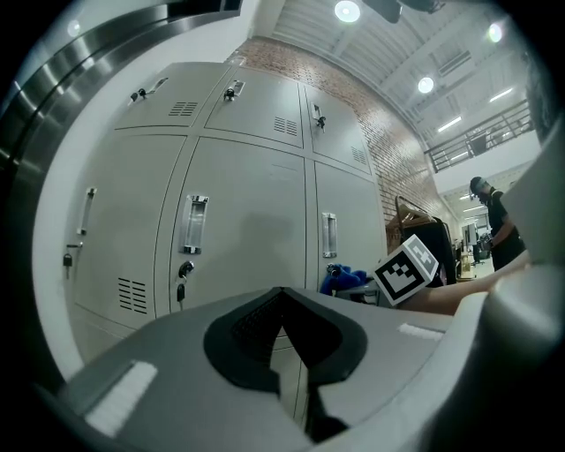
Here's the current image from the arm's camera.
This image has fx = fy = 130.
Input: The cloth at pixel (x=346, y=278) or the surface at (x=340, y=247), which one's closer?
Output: the cloth at pixel (x=346, y=278)
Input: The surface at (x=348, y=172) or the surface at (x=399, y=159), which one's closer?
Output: the surface at (x=348, y=172)
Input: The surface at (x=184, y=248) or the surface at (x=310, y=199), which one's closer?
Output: the surface at (x=184, y=248)
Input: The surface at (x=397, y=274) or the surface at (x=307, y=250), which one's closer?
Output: the surface at (x=397, y=274)
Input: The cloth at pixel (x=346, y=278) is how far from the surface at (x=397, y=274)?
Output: 109 millimeters
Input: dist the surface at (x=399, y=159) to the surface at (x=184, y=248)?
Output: 3217 millimeters
